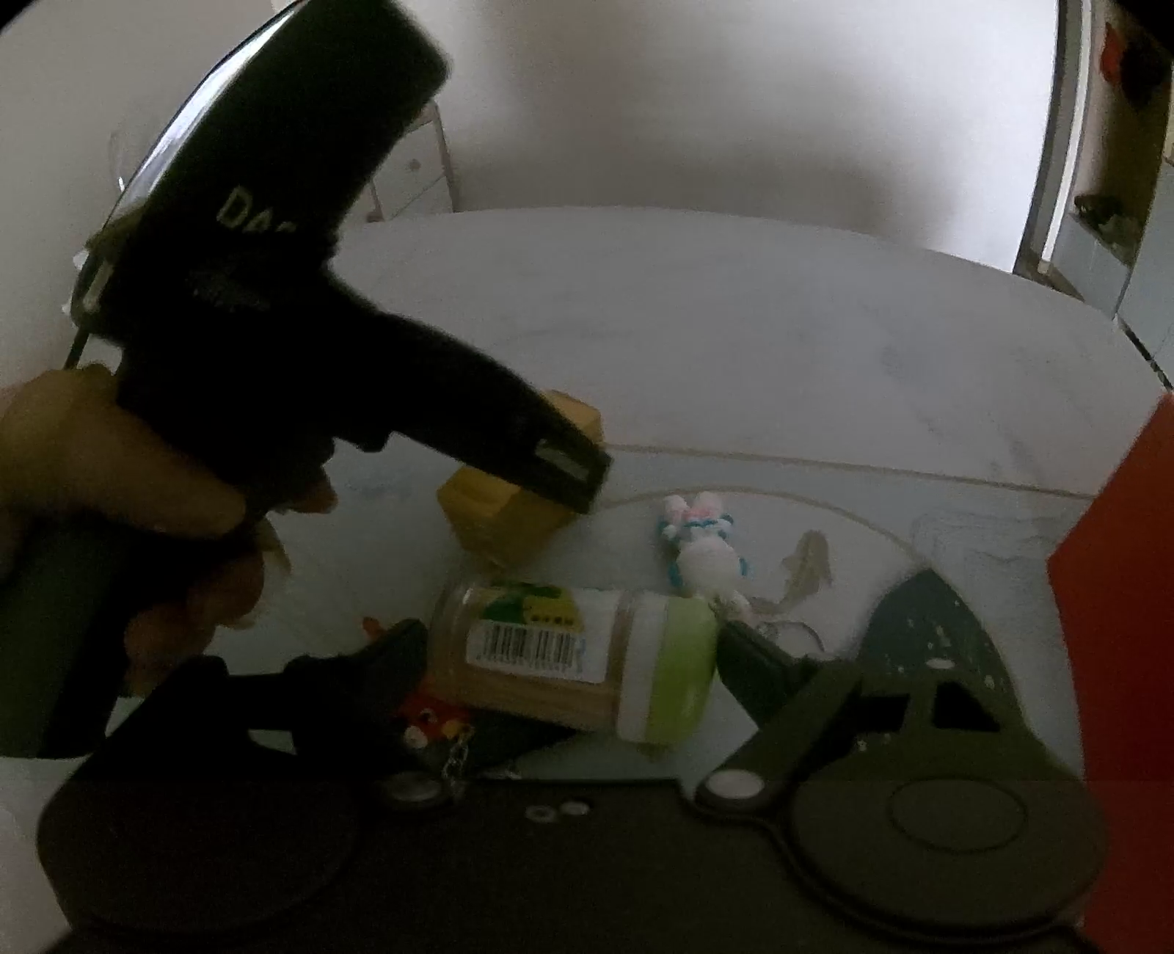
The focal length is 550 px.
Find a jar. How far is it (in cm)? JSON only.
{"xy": [593, 660], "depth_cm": 13.8}
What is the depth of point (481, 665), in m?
0.14
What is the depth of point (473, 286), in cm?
36.7
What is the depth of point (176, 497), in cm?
8.1
